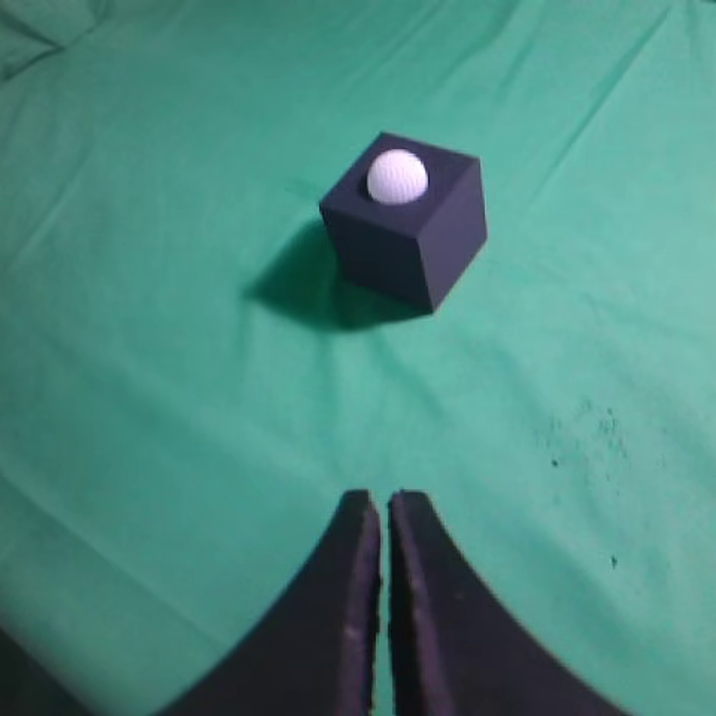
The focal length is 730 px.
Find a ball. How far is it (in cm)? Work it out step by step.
Location: (396, 178)
Opposite edges: (367, 177), (427, 177)
Size in the image = 427 - 367 = 60 px
Physical size ≈ 3.8 cm
Depth = focal length * physical size / size in the image = 730 * 3.8 / 60 = 46.2 cm
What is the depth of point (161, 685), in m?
0.400
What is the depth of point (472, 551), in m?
0.408
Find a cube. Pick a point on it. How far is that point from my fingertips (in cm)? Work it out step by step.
Where the fingertips would meet: at (376, 484), depth ≈ 12.1 cm
Cube: at (410, 230), depth ≈ 44.8 cm
Forward = object depth - fingertip depth = 44.8 - 12.1 = 32.7 cm
Right of the fingertips ≈ 1.8 cm
Down from the fingertips ≈ -8.7 cm
Straight-line distance = sqrt(forward^2 + right^2 + down^2) = sqrt(32.7^2 + 1.8^2 + (-8.7)^2) = 33.9 cm
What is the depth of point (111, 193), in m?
0.670
